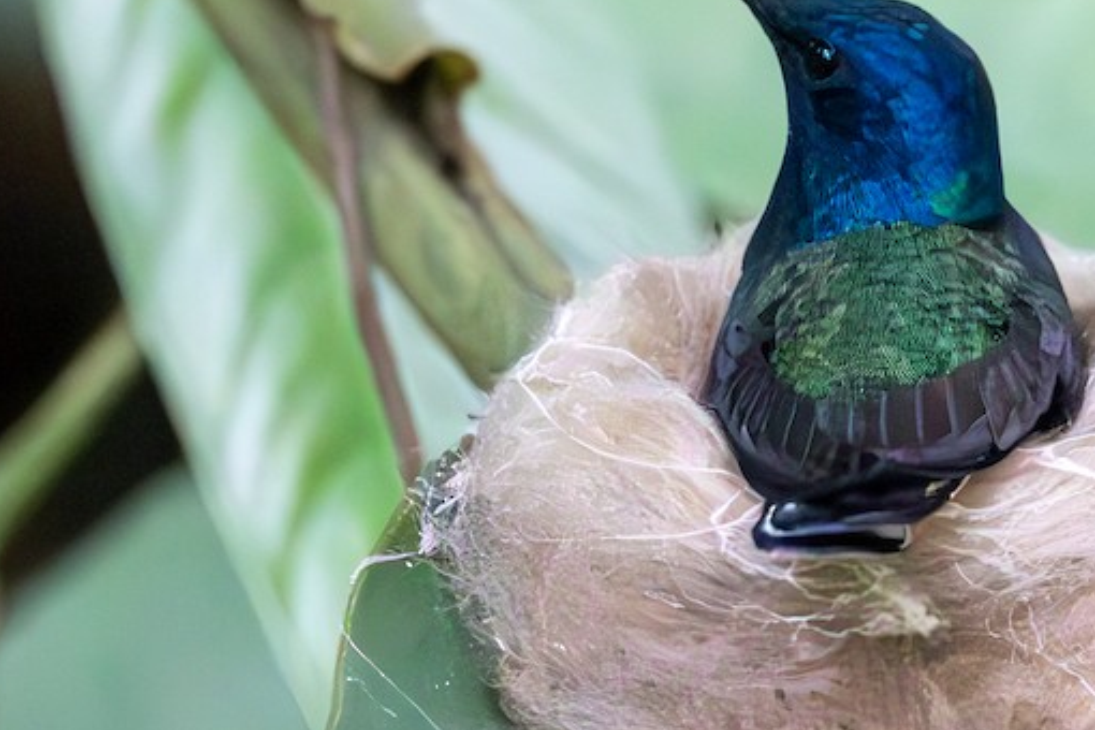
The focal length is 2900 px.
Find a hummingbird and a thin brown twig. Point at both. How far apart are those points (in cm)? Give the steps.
Hummingbird: pixel (874, 275), depth ≈ 24.4 cm
Thin brown twig: pixel (359, 254), depth ≈ 21.6 cm
Gap in the image plane ≈ 3.8 cm
Depth gap = 24.4 - 21.6 = 2.8 cm
Total distance = sqrt(gap in the image plane^2 + depth gap^2) = sqrt(3.8^2 + 2.8^2) = 4.7 cm
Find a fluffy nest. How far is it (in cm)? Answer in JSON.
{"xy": [990, 666], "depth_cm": 22.5}
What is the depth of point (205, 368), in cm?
25.0
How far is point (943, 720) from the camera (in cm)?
22.4
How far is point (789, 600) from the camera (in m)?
0.223
